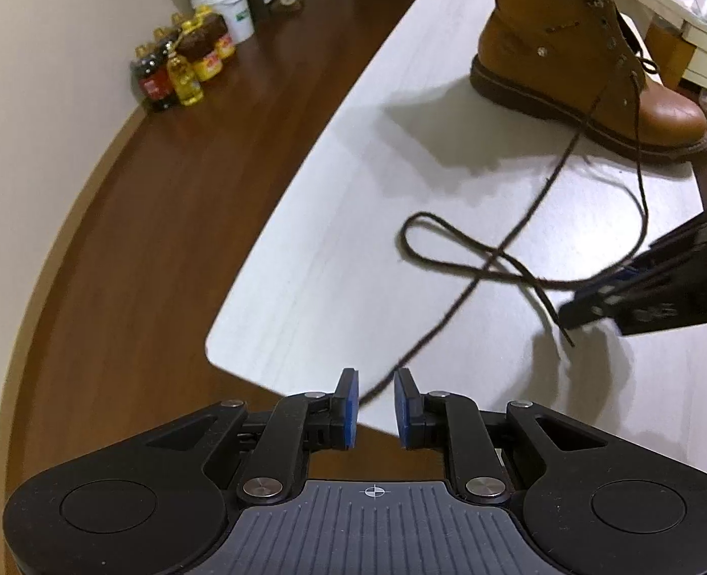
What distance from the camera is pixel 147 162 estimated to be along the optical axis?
1313 millimetres

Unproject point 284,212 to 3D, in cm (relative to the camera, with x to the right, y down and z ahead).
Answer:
(-5.5, -5.9, 29.5)

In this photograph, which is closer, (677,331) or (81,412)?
(677,331)

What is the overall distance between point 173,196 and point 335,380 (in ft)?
3.98

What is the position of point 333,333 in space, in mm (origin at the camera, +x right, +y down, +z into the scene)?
(-13, 30, 245)

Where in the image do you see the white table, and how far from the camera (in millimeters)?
(322, 236), 279 millimeters

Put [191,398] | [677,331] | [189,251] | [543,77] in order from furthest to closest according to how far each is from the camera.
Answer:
[189,251], [191,398], [543,77], [677,331]

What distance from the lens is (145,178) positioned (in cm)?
127.2

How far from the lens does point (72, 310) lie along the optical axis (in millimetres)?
1058

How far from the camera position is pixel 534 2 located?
220 millimetres

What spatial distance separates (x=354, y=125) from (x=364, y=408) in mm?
250

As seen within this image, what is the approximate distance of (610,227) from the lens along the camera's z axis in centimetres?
25.5

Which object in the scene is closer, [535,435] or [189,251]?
[535,435]

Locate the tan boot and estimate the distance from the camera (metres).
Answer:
[570,48], 0.237 metres

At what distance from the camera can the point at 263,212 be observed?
1.11 m

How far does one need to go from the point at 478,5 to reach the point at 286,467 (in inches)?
25.23

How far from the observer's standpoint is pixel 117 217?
1.21 metres

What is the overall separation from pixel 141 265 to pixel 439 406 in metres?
1.22

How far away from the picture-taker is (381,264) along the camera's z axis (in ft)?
0.86

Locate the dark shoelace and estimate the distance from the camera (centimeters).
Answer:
(474, 276), 25.0 centimeters
